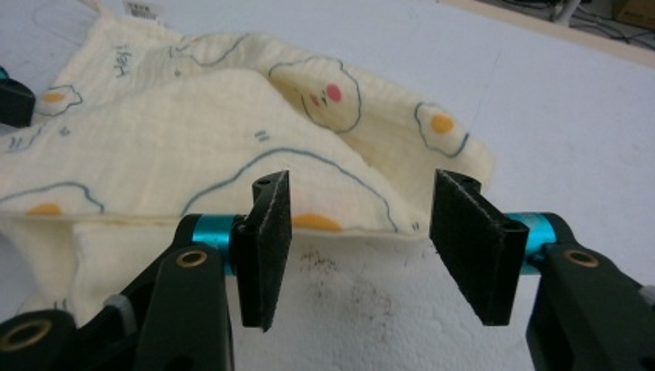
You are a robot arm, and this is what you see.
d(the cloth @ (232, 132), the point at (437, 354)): 0.138 m
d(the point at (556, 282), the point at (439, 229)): 0.036 m
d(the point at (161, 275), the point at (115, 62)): 0.226 m
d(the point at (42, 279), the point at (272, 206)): 0.094 m
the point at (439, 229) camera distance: 0.096 m
